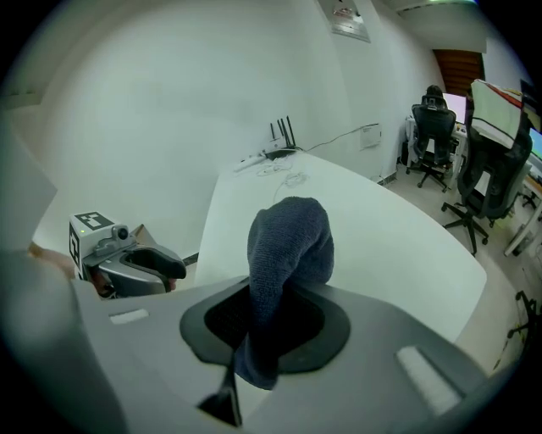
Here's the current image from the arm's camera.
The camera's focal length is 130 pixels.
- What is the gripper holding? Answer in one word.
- Cloth
- Range to the spot at pixel (308,136)?
- about 899 mm
- ok so the spot at pixel (364,143) and the cloth at pixel (288,242), which one is further away from the camera in this shot
- the spot at pixel (364,143)
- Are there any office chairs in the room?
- Yes, there are black office chairs on the right.
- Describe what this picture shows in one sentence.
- A gripper holds a dark blue-grey cloth over a white table in an office, with another gripper device on the left and black office chairs on the right.
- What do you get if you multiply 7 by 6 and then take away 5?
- Thirty-seven
